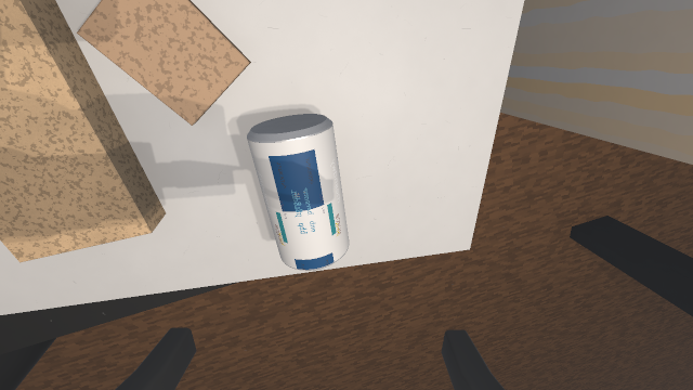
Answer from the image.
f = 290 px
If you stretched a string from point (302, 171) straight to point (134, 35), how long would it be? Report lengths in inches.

6

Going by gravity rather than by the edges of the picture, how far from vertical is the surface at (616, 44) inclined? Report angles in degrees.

0

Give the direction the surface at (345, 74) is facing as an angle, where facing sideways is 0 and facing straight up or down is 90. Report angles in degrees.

90

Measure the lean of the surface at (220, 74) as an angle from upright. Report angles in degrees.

90

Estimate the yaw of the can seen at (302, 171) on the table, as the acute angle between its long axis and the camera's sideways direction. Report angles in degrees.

83

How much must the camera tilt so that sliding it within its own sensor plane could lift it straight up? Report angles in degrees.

62

